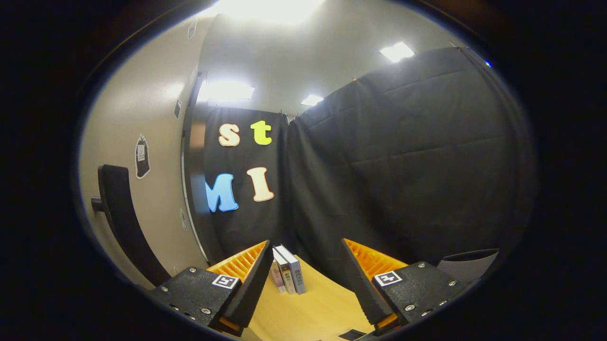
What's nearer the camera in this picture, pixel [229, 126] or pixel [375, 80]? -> Pixel [375, 80] is closer to the camera.
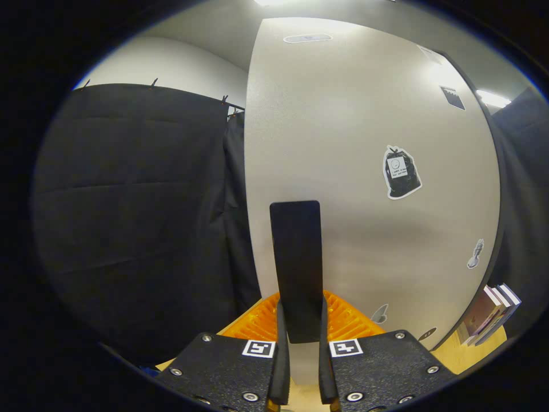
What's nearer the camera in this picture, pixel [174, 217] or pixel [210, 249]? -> Pixel [174, 217] is closer to the camera.
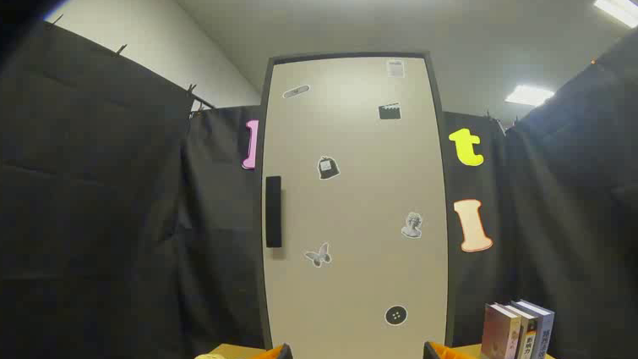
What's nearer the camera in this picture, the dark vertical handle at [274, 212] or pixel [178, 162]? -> The dark vertical handle at [274, 212] is closer to the camera.
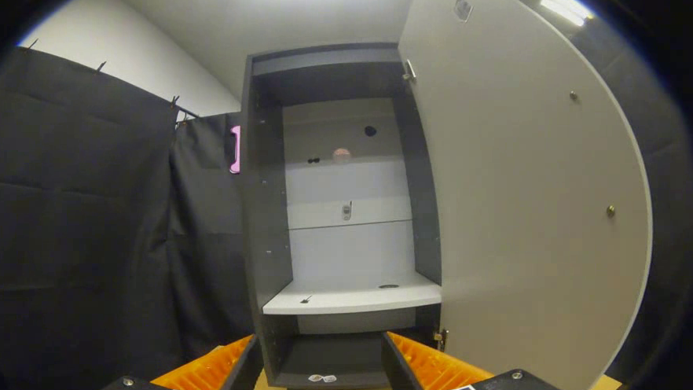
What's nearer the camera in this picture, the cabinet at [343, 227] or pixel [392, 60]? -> Pixel [392, 60] is closer to the camera.
